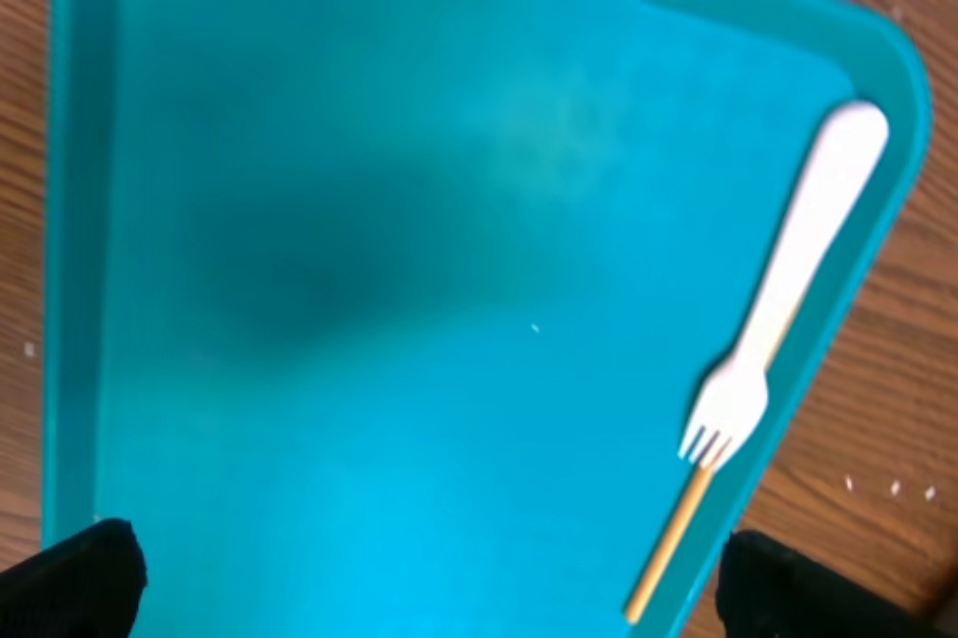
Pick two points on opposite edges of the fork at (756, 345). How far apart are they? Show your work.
Physical size ≈ 25.5 cm
Edges: (631, 623), (866, 104)
Apparent size = √((866 - 631)² + (623 - 104)²) = 570 px
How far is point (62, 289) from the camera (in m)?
0.22
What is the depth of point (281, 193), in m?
0.23
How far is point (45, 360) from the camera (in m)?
0.23
